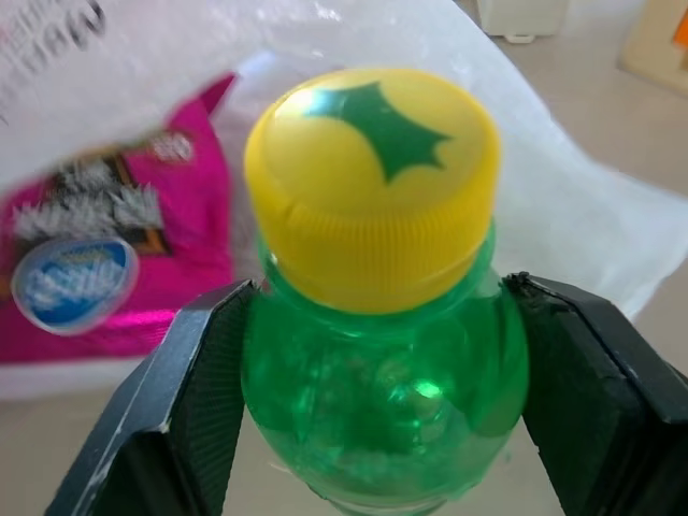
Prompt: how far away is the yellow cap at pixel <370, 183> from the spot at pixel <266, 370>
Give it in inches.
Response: My estimate is 1.7in.

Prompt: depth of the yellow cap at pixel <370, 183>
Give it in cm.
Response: It's about 5.9cm away.

